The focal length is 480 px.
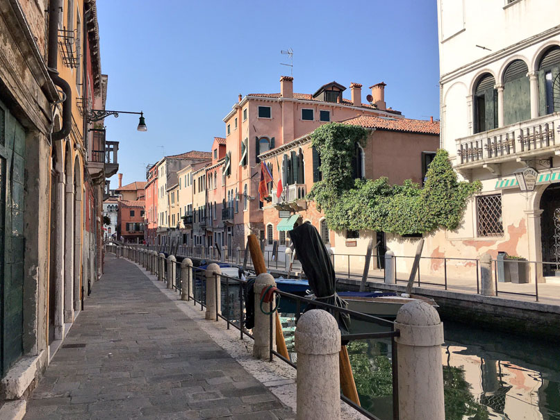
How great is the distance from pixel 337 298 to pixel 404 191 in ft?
49.7

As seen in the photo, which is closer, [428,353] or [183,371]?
[428,353]

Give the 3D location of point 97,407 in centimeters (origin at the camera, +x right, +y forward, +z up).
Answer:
(-167, 436, -180)

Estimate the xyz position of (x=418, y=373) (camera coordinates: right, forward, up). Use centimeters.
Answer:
(90, 309, -107)

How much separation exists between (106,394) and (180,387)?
2.37 feet

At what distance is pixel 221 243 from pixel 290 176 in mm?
16280

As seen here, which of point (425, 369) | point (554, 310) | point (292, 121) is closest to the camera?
point (425, 369)

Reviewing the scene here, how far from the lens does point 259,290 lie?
5.98m

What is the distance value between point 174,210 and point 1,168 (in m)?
58.8

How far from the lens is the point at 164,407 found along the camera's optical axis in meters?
4.33

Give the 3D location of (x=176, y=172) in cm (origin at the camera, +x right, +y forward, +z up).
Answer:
(-1356, 6270, 494)

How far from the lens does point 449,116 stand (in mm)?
17722

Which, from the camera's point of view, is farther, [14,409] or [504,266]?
[504,266]

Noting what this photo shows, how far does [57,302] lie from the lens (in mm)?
7329

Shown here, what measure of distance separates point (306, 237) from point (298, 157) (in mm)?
22805

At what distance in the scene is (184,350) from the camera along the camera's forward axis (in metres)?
6.65

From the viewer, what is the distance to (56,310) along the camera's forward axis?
24.2 feet

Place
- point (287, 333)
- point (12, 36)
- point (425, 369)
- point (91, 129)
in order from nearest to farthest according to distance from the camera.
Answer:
point (425, 369), point (12, 36), point (287, 333), point (91, 129)

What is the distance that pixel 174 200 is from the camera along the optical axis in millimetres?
60977

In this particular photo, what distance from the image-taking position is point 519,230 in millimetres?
14586

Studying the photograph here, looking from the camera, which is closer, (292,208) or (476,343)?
(476,343)

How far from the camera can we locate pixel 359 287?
654 inches

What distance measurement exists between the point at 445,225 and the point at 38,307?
1512cm
